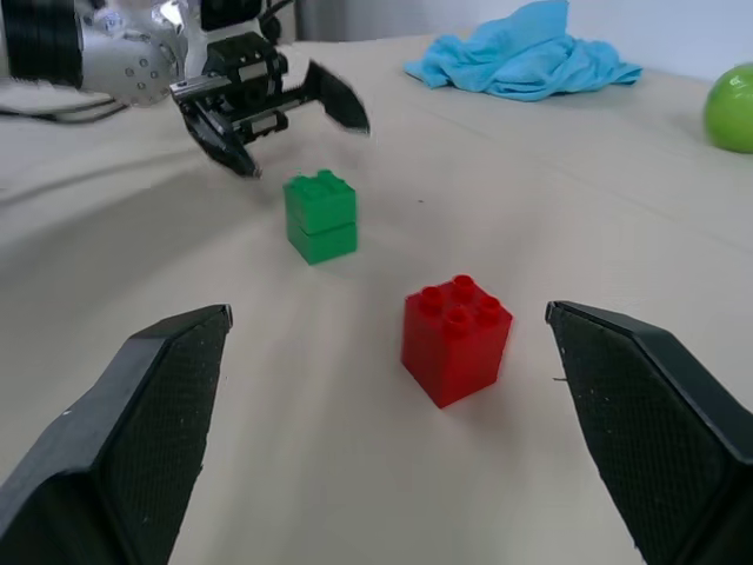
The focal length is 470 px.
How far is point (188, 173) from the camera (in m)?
0.357
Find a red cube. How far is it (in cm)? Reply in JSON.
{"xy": [457, 337], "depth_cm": 16.8}
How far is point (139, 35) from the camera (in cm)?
30.4
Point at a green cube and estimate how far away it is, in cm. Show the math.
Location: (320, 215)
Opposite edges: (319, 171), (324, 260)
Size in the image = √((324 - 319)² + (260 - 171)²) = 89 px
Physical size ≈ 5.1 cm
Distance = focal length × physical size / size in the image = 470 × 5.1 / 89 = 26.9 cm
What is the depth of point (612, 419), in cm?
7.8
